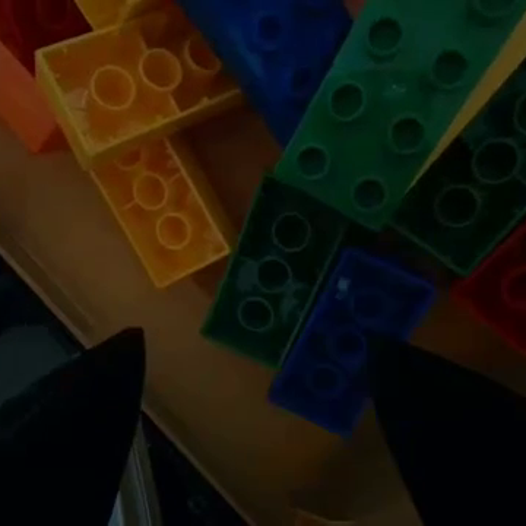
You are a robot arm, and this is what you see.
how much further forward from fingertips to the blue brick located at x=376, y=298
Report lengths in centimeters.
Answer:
Approx. 4.3cm.
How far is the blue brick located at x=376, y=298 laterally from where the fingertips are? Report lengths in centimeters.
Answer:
4.1cm to the right.
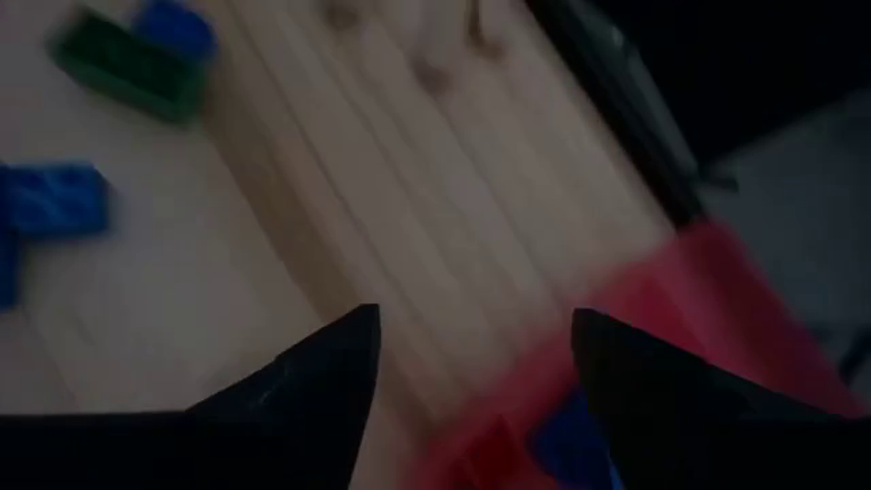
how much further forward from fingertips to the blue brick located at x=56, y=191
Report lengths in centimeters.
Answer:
Approx. 10.9cm.
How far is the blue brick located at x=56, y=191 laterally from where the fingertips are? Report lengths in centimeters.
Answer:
19.4cm to the left.
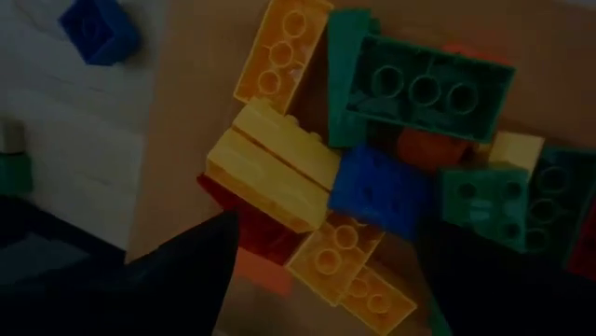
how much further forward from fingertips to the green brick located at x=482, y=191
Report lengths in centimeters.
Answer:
Approx. 2.2cm.
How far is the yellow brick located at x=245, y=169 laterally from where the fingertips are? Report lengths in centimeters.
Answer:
3.8cm to the left.
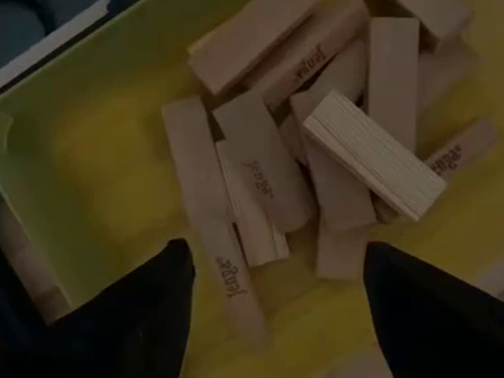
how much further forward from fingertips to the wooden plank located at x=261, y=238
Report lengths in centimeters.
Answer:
Approx. 11.5cm.
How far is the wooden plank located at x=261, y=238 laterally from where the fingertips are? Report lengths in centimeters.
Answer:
0.2cm to the left.
